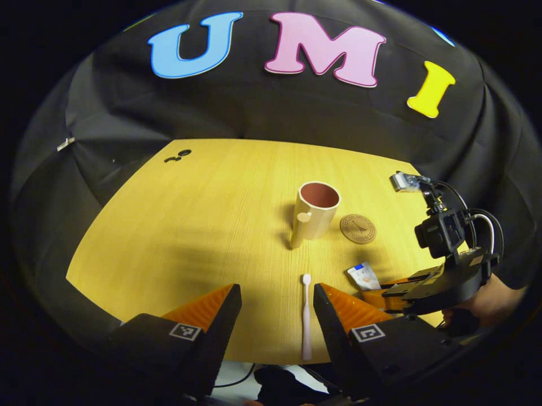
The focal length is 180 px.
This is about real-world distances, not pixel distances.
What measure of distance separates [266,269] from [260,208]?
0.155m

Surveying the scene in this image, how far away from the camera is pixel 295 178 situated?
1.586 feet

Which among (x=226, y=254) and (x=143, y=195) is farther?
(x=143, y=195)

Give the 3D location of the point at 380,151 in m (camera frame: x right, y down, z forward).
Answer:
(0.437, -0.241, 0.603)

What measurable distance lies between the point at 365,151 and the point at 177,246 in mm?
714

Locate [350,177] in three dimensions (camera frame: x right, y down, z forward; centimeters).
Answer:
(23.9, -8.8, 50.6)

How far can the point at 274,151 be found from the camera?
0.586 metres

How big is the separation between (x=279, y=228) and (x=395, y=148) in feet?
2.019

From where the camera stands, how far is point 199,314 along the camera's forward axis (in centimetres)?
8.5

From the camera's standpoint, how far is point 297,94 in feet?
1.573

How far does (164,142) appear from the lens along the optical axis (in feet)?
2.158

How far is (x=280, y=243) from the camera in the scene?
33.0 centimetres

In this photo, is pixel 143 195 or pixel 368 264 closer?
pixel 368 264

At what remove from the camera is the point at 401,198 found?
45.6cm

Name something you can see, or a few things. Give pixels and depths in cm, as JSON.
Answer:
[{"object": "pale toothbrush", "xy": [306, 316], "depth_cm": 21.8}, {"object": "beige cup", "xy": [315, 211], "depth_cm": 28.3}, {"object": "round cork coaster", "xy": [358, 228], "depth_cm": 36.3}, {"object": "wooden desktop", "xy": [201, 225], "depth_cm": 35.0}]

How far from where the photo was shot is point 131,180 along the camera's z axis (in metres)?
0.464

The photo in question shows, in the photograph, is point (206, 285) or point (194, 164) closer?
point (206, 285)

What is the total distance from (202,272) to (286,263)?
14.9 centimetres
